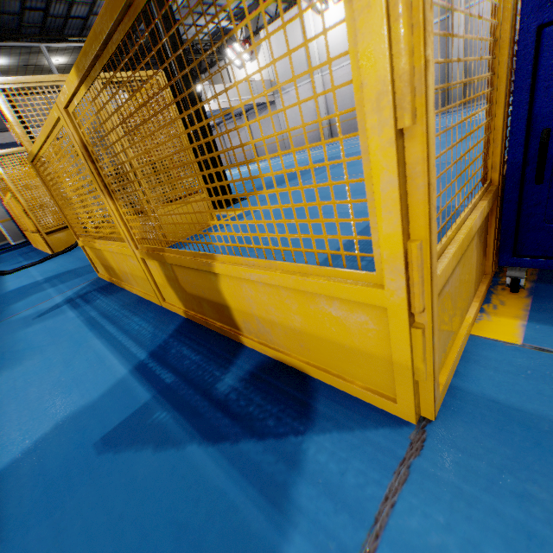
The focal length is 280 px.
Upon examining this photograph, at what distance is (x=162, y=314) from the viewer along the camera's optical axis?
2.16m

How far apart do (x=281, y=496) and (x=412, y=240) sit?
84 centimetres

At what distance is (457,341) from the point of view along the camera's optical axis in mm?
1106

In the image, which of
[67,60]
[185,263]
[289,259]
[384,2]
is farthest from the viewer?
[67,60]

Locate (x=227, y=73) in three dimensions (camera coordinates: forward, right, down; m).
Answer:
(23.20, -4.10, -17.00)

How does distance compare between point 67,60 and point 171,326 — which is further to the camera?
point 67,60

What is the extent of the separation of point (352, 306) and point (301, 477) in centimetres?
56

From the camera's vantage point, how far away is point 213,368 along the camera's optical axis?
56.8 inches

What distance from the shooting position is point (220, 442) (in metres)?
1.05

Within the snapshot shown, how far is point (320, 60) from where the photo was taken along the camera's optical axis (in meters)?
17.8

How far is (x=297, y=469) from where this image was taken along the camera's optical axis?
2.94 ft

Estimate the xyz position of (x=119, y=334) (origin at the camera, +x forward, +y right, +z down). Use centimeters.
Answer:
(205, -116, 43)

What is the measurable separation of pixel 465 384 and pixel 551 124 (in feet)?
3.25

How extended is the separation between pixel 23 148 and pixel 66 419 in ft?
23.3

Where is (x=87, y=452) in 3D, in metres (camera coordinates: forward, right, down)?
(1.18, -0.80, 0.75)

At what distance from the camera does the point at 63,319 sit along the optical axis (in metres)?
2.64

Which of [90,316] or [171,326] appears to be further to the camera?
[90,316]

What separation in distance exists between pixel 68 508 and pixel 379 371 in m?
1.20

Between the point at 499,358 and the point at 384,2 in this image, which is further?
the point at 499,358

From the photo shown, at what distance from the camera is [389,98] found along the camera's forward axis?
523 mm

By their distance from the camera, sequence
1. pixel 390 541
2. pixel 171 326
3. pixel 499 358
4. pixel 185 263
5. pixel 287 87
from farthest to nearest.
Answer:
pixel 287 87 → pixel 171 326 → pixel 185 263 → pixel 499 358 → pixel 390 541

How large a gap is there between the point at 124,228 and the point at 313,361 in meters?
1.61

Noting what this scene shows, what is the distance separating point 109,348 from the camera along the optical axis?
75.3 inches
